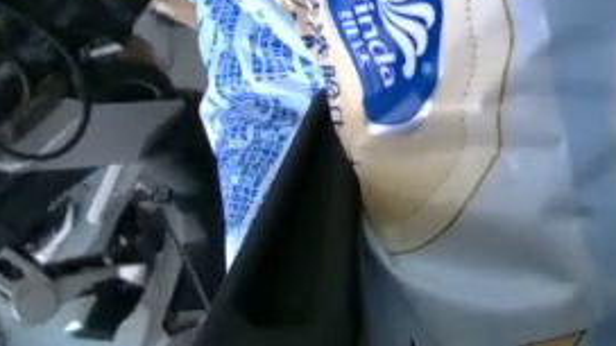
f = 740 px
<question>Estimate how far from the lens the pack at (474, 1) is.</question>
<answer>I'd estimate 8 centimetres.</answer>
<question>How far from the camera would you say the spot at pixel (50, 84) is?</question>
<answer>Close to 56 centimetres.</answer>
<question>What's the z-distance of the spot at pixel (331, 220) from the camera?</question>
<answer>I'd estimate 9 centimetres.</answer>
<question>What's the distance to the spot at pixel (236, 333) from the camera position?</question>
<answer>Depth: 8 centimetres.</answer>
<question>If I'm looking through this camera, how far away is the spot at pixel (288, 279)?</question>
<answer>Estimated at 9 centimetres.</answer>
